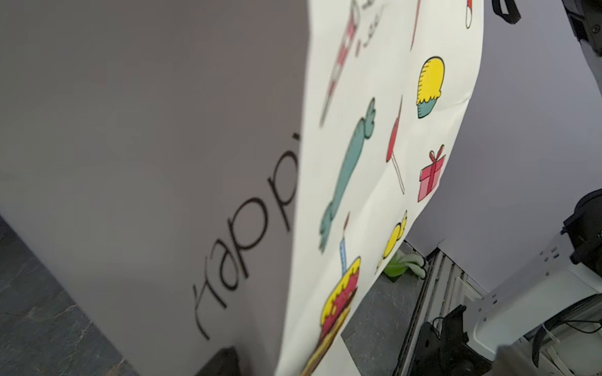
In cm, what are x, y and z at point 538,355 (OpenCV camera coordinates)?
(52.8, 34.9, 71.6)

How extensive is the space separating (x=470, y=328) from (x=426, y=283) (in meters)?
0.294

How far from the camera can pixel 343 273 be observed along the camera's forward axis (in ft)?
0.371

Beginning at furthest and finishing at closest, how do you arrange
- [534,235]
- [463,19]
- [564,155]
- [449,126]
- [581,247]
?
[534,235]
[564,155]
[581,247]
[449,126]
[463,19]

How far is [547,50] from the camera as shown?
534 millimetres

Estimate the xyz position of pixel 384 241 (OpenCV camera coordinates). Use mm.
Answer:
(36, 21, 145)

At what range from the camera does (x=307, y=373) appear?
0.109m

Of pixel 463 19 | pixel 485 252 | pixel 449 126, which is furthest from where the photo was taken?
pixel 485 252

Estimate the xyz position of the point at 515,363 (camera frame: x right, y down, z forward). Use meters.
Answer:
(0.050, 0.038, 0.076)

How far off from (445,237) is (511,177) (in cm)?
20.9

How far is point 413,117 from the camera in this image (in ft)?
0.492

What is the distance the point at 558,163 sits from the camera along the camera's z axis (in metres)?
0.596

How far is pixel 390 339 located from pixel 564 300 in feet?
0.994

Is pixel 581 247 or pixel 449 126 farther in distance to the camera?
pixel 581 247

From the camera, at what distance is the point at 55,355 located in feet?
1.338

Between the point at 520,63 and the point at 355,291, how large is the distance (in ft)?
2.045

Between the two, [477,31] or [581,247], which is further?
[581,247]

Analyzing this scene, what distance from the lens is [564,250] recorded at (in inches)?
13.66

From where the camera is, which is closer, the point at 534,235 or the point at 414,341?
the point at 414,341

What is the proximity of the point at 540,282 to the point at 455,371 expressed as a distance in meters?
0.180

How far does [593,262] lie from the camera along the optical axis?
31.2 cm

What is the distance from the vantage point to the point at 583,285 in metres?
0.335

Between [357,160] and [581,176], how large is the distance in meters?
0.711
